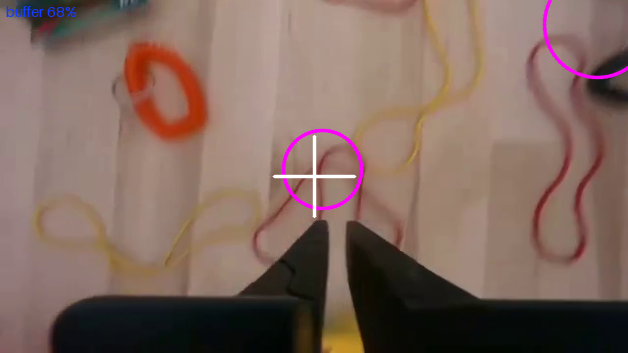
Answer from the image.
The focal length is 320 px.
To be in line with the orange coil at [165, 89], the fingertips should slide 0.099 m to the left.
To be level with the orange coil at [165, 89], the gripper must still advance 0.102 m.
